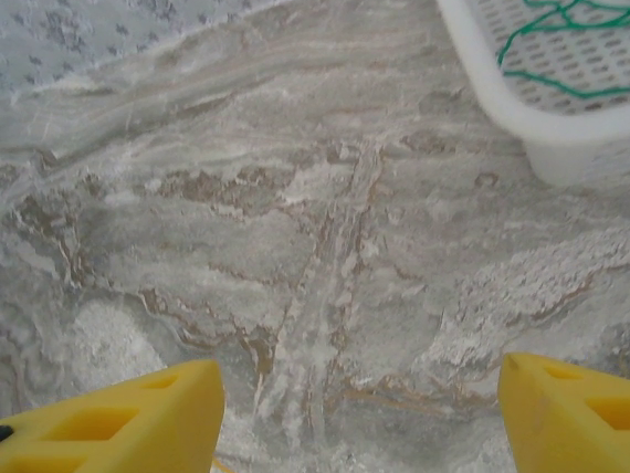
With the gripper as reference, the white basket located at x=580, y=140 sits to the right.
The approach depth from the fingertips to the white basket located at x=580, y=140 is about 8.6 cm.
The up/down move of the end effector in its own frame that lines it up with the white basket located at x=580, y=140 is 2.8 cm up.
